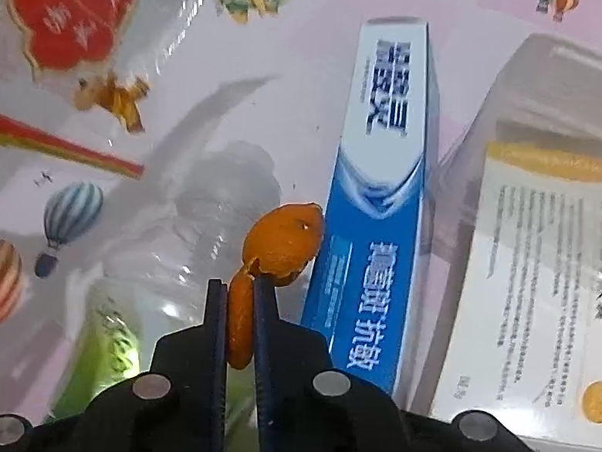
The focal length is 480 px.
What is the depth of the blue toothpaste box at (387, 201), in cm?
17.2
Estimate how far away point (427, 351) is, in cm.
16.4
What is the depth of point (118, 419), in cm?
7.0
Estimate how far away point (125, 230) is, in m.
0.245
